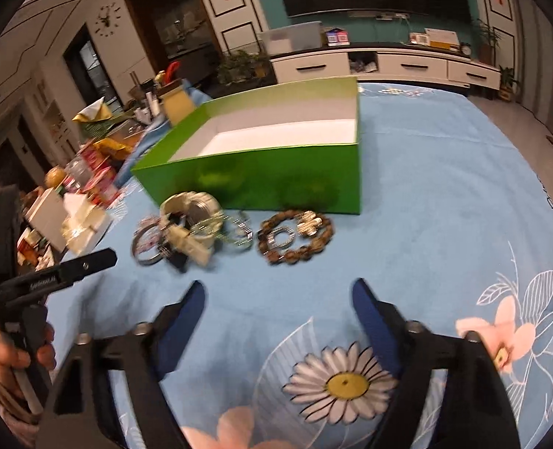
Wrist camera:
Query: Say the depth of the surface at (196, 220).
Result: About 22.6 cm
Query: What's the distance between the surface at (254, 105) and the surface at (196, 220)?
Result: About 23.4 cm
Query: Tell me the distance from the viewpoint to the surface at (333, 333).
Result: About 13.8 cm
